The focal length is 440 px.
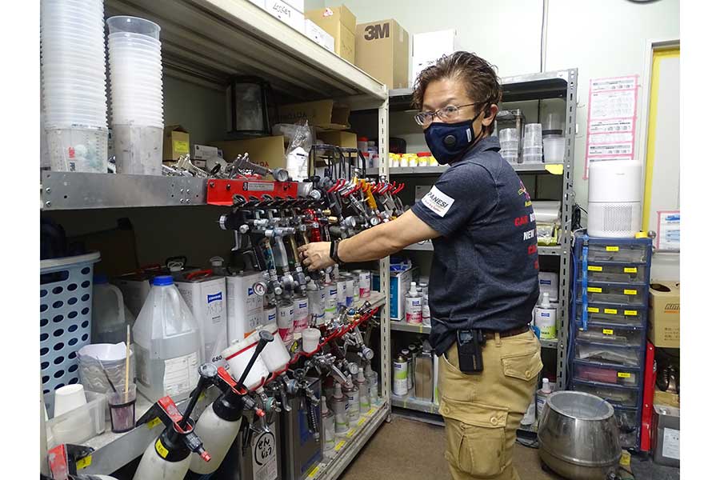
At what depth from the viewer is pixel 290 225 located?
4.45 feet

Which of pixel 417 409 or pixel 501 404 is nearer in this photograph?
pixel 501 404

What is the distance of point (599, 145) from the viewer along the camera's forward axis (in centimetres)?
240

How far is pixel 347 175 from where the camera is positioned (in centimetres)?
216

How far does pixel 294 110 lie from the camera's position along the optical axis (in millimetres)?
2158

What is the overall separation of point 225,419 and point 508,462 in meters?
0.86

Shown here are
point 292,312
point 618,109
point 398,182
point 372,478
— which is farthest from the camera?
point 398,182

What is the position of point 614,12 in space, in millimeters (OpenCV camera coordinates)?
(1369, -1227, 2385)

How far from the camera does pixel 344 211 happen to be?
1801mm

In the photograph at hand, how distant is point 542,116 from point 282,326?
190cm

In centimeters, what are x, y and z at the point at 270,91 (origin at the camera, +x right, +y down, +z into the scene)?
(-41, -68, 202)

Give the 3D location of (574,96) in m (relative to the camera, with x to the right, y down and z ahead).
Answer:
(0.99, -0.66, 2.04)

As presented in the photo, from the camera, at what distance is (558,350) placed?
2.22 m

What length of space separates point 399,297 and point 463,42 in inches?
62.0

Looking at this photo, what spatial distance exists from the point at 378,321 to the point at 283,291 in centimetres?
123

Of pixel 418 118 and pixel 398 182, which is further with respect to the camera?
pixel 398 182

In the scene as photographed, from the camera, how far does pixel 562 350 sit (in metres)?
2.20

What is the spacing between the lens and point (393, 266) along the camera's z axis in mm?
2549

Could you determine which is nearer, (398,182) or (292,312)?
(292,312)

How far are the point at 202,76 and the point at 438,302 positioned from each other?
142 centimetres

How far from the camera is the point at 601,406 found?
2039 mm

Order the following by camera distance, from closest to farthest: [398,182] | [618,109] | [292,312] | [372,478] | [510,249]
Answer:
[510,249], [292,312], [372,478], [618,109], [398,182]

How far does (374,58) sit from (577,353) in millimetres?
1825
